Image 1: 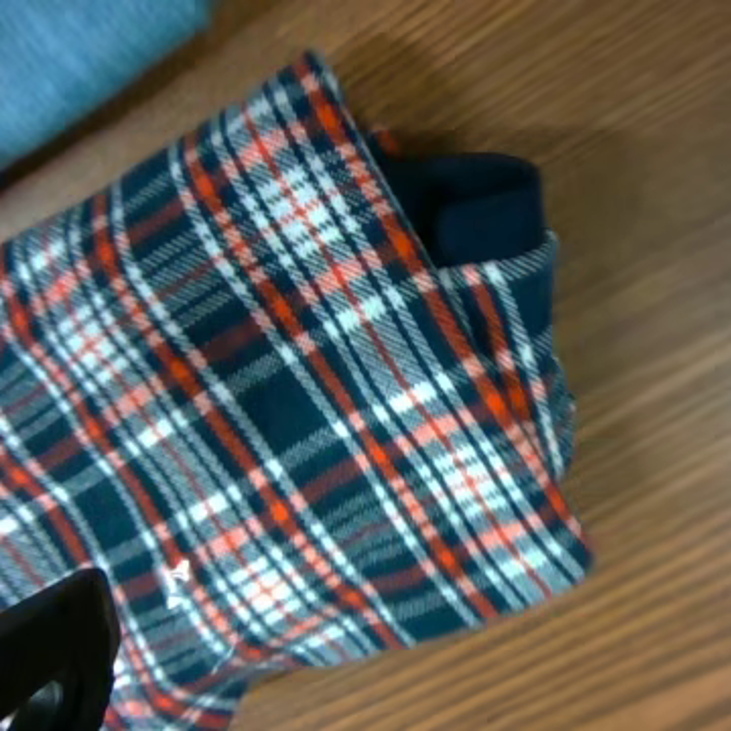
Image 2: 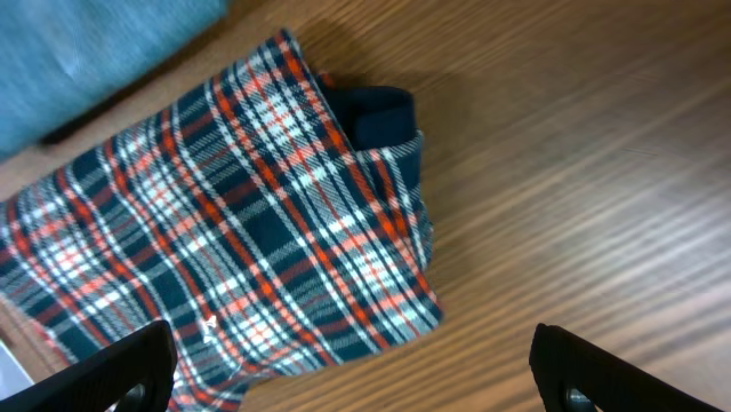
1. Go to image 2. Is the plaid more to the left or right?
left
